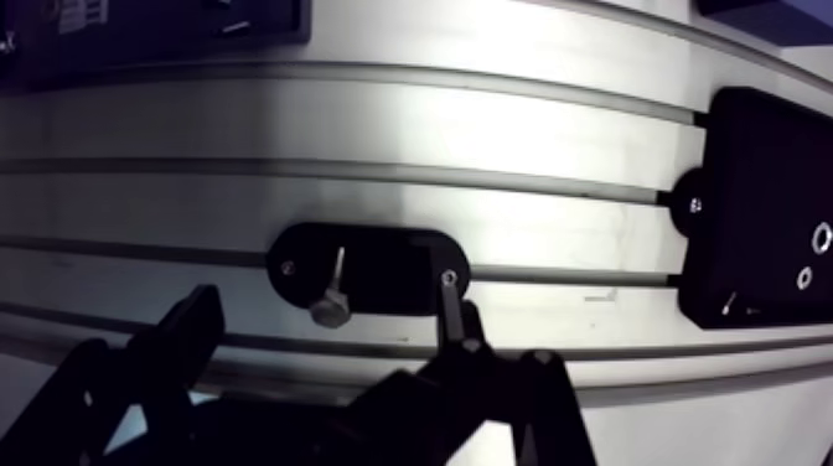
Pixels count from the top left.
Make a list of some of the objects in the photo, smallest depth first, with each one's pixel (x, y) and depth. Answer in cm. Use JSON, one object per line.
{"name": "silver metal bolt", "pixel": [331, 310], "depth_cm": 20.0}
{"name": "small metal screw", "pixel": [241, 27], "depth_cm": 20.1}
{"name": "black plastic tray", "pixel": [760, 252], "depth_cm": 25.4}
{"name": "small metal screw", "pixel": [805, 278], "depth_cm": 26.2}

